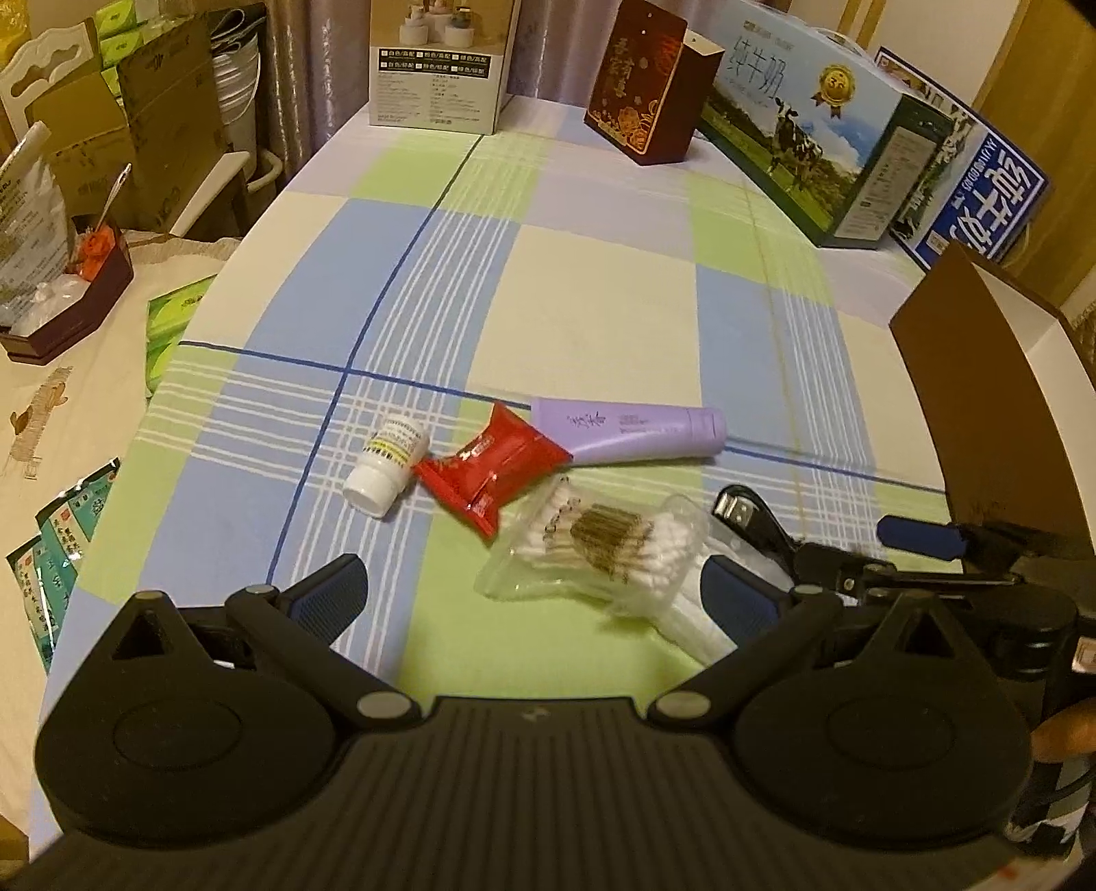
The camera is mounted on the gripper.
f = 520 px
Since the white pill bottle won't move, the milk carton case located at (807, 129) must go to the left in the image to meet it.
If the robot picked up the milk carton case located at (807, 129), it would carry it to the red sachet by moving it to the left in the frame.
For the purple tube to get to the white pill bottle, it must be dragged across the image to the left.
If the dark red gift box located at (642, 88) were picked up and set down at the milk carton case located at (807, 129), it would have traveled across the image to the right.
Camera depth of the white product box located at (437, 60) relative to the cotton swab pack: farther.
Vertical direction in the photo, the white product box located at (437, 60) to the red sachet: down.
